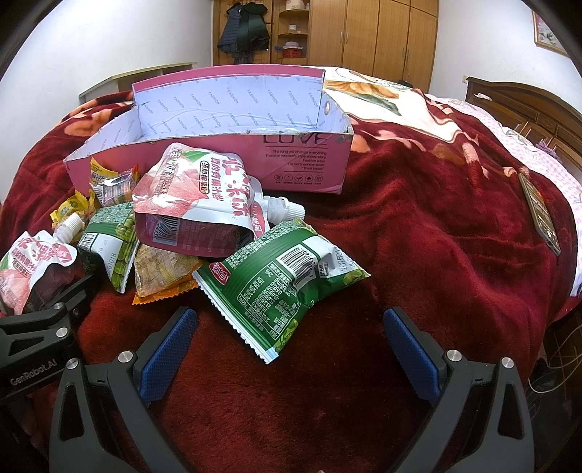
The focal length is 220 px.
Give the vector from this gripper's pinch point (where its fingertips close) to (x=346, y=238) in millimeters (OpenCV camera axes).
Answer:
(34, -41, 13)

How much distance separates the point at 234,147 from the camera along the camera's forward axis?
0.14m

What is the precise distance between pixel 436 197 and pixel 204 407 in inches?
9.67

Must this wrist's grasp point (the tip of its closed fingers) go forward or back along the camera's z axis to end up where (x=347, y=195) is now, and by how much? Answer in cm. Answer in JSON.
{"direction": "forward", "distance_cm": 5.0}

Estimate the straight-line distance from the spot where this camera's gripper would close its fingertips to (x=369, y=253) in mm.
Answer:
56

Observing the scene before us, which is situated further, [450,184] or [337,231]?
[450,184]

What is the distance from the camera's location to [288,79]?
228 millimetres

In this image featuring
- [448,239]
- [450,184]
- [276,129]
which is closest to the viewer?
[448,239]

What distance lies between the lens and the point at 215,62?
238.6 cm

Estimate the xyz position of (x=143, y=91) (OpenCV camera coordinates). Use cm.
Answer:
(-21.4, -22.2, 21.3)

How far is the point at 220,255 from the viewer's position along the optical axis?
107mm

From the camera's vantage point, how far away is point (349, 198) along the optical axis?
0.586ft

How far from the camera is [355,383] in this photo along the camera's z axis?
8.0 cm

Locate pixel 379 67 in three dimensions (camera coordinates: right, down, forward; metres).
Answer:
(1.062, -2.160, 1.930)

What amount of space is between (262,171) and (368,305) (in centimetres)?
11.7

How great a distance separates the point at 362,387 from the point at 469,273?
4.20 inches

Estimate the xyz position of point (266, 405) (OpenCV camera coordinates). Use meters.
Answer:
(-0.010, 0.063, 0.071)

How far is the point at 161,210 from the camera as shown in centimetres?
9.1

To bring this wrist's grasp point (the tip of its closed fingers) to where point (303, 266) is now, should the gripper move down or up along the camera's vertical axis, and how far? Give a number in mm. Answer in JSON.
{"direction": "up", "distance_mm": 27}

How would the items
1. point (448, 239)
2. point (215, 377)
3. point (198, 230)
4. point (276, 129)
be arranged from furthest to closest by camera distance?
1. point (276, 129)
2. point (448, 239)
3. point (198, 230)
4. point (215, 377)

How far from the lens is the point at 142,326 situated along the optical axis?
0.09 meters

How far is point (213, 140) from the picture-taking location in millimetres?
136

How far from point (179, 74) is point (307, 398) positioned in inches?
14.06

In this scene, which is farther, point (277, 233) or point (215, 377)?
point (277, 233)

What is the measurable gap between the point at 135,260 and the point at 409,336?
5.71 inches

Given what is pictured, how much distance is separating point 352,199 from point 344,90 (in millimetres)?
585

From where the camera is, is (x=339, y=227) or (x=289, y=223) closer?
(x=289, y=223)
